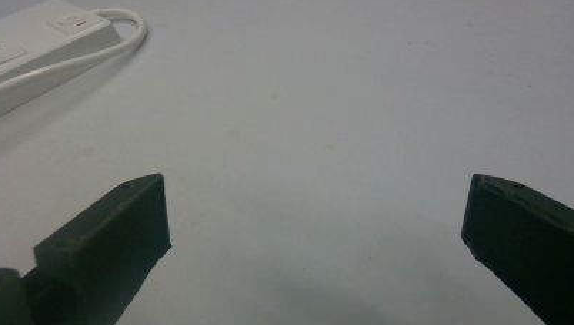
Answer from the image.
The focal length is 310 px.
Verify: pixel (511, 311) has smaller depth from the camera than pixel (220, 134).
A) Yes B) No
A

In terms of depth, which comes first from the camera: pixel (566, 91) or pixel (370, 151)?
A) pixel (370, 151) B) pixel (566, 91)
A

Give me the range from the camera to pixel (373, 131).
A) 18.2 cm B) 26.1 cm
A

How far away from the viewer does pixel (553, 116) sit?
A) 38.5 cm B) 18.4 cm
B

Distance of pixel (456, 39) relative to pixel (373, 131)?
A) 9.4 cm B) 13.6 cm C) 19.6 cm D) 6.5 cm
B

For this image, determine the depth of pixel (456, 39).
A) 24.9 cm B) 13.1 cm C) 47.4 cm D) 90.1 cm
A

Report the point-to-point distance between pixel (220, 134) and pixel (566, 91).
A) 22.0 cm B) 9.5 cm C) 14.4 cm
A

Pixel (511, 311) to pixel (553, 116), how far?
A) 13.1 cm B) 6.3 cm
A

